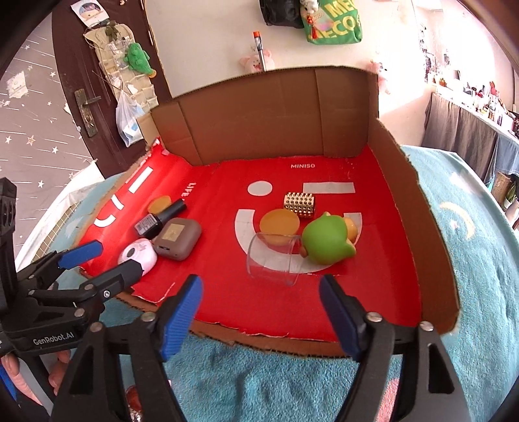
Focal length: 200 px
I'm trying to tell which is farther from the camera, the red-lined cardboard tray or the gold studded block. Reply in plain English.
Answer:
The gold studded block, it's more distant.
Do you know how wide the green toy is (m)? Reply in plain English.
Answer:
Close to 0.038 metres.
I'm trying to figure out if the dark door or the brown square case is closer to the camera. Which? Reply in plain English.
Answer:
It's the brown square case.
